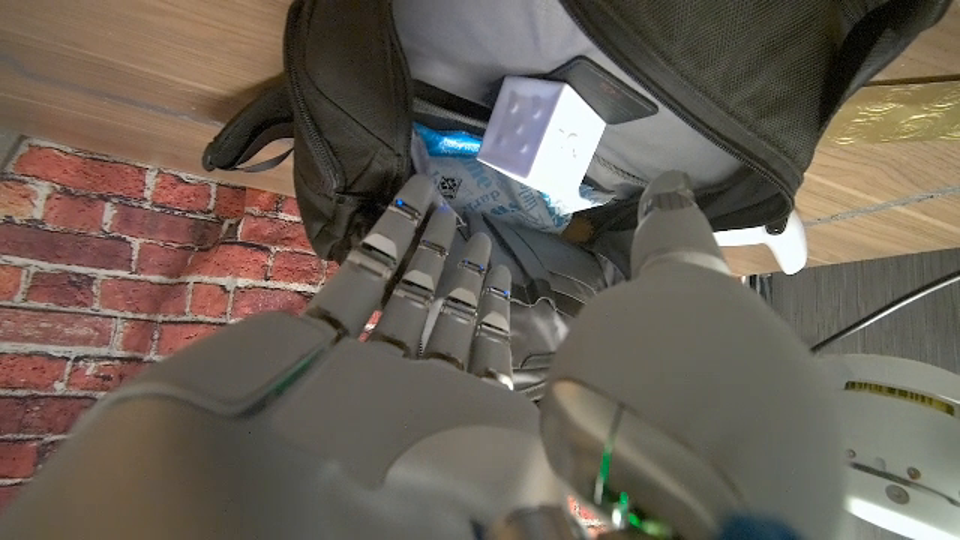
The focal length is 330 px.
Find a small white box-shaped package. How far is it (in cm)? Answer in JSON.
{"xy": [545, 129], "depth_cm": 19.3}
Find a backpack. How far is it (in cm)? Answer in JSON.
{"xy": [725, 77], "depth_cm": 15.0}
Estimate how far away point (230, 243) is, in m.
0.640
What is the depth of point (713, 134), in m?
0.166
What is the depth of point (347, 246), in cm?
32.4
